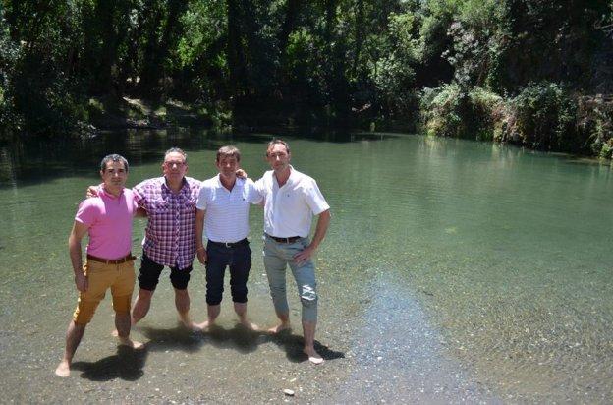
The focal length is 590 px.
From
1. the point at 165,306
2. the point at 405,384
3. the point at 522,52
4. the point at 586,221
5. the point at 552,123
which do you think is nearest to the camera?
the point at 405,384

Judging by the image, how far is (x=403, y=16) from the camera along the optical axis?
33.5m

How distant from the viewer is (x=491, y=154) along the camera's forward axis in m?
21.3

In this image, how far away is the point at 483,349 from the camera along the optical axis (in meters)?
5.24

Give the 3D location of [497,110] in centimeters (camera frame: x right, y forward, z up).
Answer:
(859, 2642, 413)

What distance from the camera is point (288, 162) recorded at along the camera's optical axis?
15.6 feet

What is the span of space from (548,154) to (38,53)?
20.3 meters

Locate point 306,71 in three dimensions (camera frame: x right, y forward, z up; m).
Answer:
(-0.03, 35.84, 8.00)

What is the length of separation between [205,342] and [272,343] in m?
0.59

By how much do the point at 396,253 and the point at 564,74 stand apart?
20.6 meters

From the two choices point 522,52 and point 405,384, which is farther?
point 522,52

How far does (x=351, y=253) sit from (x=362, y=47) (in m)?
29.3

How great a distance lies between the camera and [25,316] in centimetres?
567

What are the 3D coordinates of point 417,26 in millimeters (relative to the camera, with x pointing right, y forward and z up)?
(6749, 35906, 10769)

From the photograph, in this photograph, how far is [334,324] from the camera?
5.70 metres

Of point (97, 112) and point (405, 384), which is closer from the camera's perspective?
point (405, 384)

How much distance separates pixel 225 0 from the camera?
31.7 m

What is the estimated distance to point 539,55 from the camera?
26562mm

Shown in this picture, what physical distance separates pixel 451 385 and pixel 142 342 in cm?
264

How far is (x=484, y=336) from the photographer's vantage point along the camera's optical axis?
5.52 m

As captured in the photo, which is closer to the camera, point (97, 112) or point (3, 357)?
point (3, 357)

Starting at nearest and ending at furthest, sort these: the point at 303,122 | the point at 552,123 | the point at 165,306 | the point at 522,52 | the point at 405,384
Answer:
the point at 405,384
the point at 165,306
the point at 552,123
the point at 522,52
the point at 303,122

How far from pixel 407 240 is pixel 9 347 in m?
5.77
